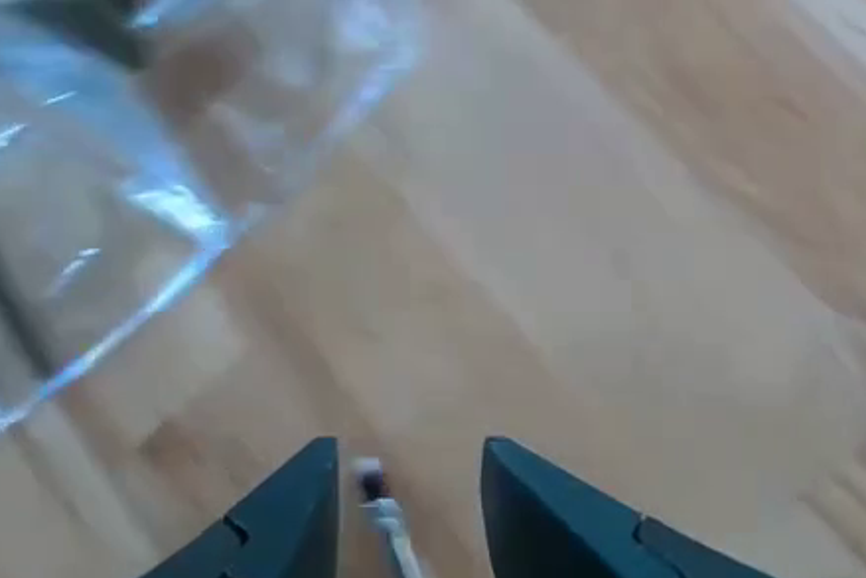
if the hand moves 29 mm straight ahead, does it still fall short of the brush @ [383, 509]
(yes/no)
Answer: no
